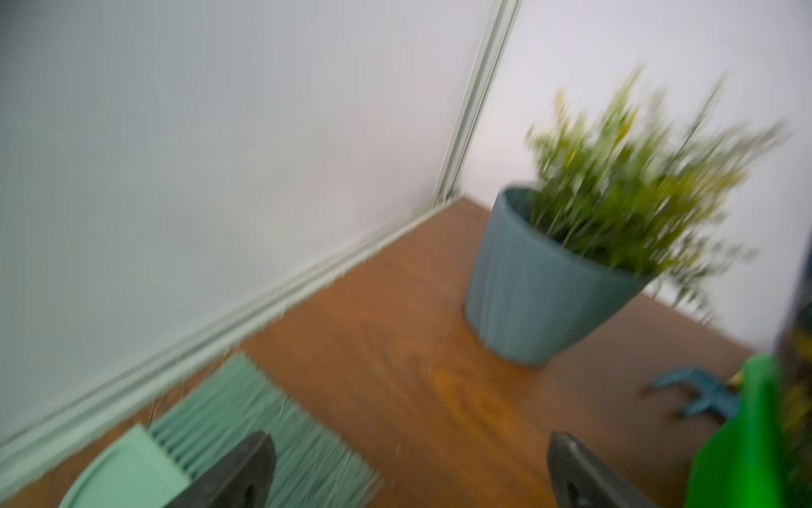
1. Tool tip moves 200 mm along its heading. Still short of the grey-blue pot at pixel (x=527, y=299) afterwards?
no
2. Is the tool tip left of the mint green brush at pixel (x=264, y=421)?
no
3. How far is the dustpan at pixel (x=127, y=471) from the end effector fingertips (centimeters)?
15.6 cm
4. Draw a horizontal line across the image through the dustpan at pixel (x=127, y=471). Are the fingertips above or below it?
above
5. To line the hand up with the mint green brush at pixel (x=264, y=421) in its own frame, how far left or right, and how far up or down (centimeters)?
8.8 cm left, 7.1 cm down
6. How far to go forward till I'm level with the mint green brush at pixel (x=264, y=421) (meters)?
0.056 m
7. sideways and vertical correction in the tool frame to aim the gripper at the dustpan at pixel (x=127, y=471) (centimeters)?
14.1 cm left, 6.2 cm down
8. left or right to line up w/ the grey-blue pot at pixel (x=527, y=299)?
right
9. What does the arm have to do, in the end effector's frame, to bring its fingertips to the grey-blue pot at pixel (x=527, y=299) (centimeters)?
9.6 cm right, 3.3 cm down, 12.9 cm forward
